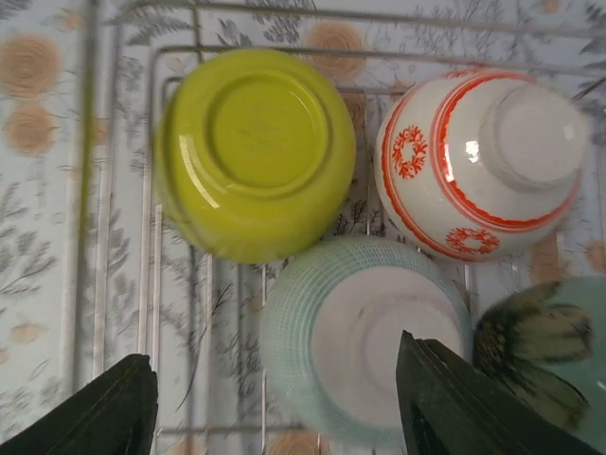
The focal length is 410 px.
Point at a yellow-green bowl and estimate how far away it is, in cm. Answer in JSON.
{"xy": [255, 152], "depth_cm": 18.1}
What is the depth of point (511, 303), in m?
0.205
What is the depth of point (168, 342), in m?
0.241
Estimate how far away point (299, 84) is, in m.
0.186
